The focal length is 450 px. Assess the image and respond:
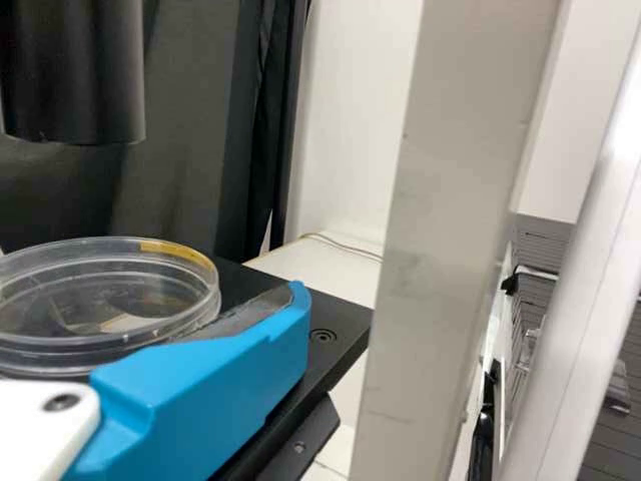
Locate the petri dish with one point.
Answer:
(111, 291)

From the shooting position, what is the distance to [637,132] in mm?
132

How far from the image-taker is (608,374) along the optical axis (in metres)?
0.140
